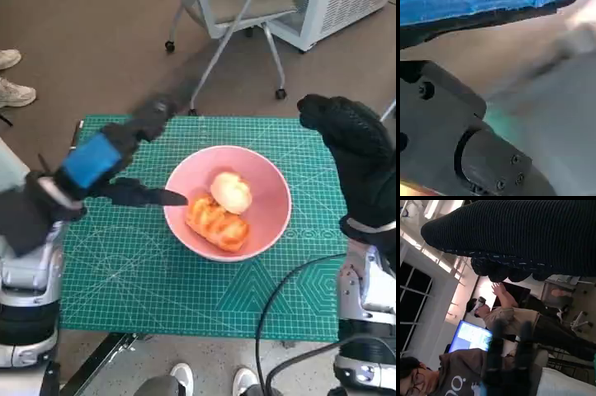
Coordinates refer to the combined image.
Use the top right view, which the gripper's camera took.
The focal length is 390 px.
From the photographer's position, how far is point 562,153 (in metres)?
1.262

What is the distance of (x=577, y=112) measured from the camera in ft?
3.954

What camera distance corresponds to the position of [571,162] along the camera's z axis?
124.9 cm

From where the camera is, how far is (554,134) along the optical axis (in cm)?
126.3
